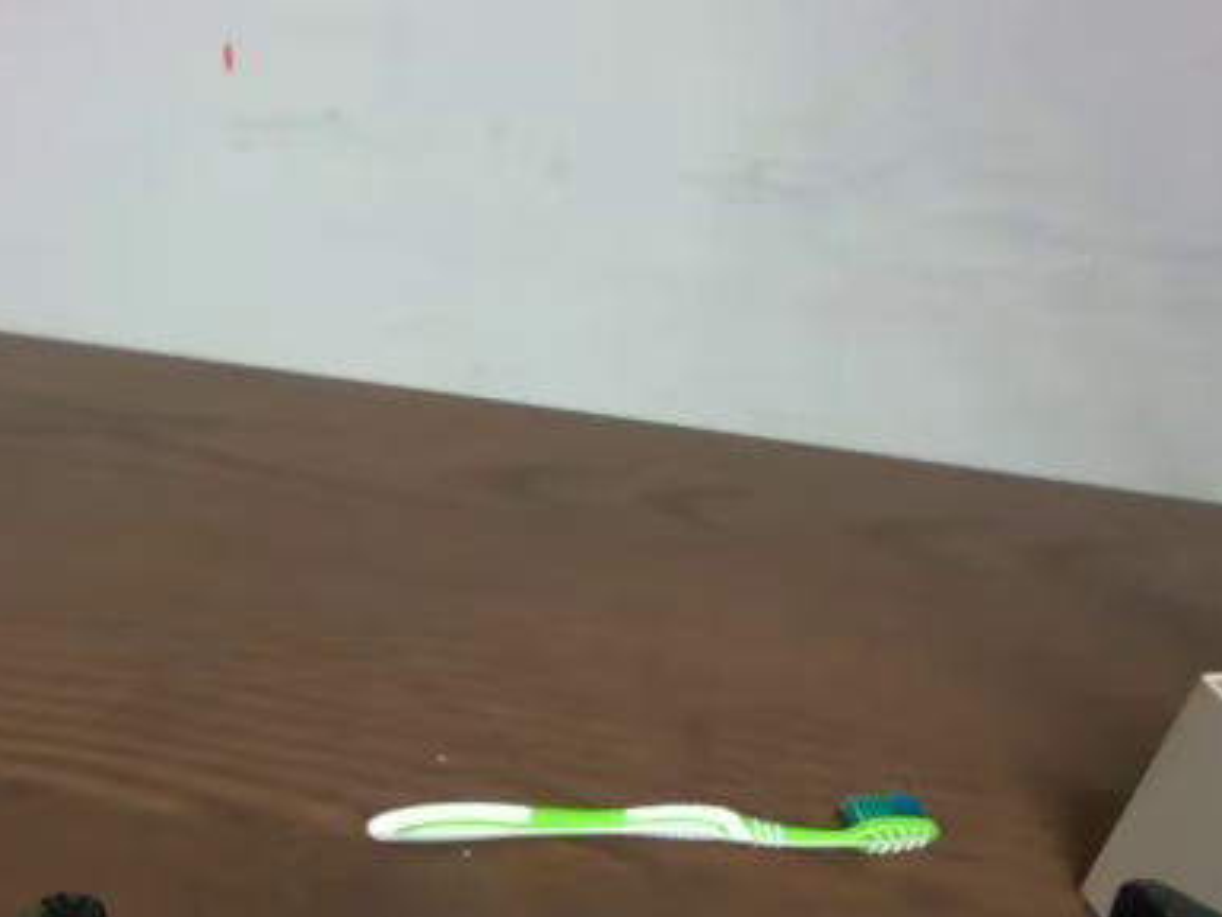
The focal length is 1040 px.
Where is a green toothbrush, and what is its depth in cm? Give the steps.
Location: (883, 823)
Opposite edges: (370, 824), (934, 824)
Size in pixels = 934 - 370 = 564 px
Real size: about 18.8 cm
Distance = focal length * real size / size in pixels = 1040 * 18.8 / 564 = 34.7 cm
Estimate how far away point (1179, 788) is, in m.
0.308
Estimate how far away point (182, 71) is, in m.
0.521
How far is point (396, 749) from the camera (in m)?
0.354
